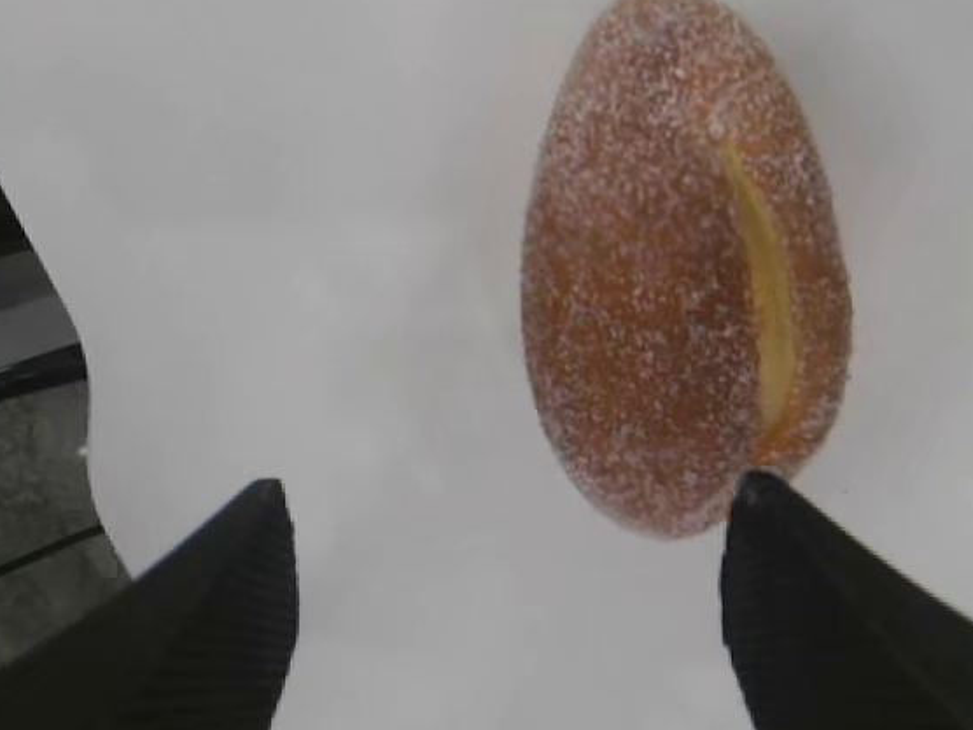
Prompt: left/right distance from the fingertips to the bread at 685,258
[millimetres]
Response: Right: 31 millimeters

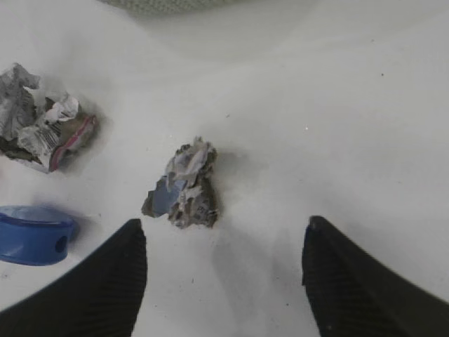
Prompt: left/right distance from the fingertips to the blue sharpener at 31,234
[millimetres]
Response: Left: 80 millimeters

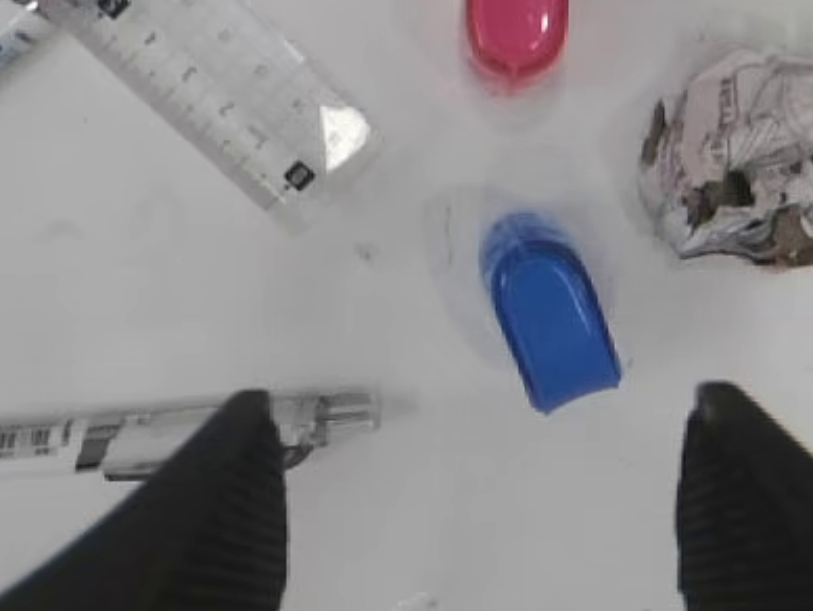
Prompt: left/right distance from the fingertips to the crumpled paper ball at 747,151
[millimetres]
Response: Right: 52 millimeters

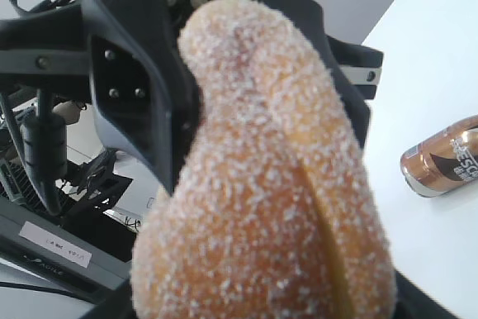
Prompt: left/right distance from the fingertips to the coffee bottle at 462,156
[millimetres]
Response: Right: 199 millimeters

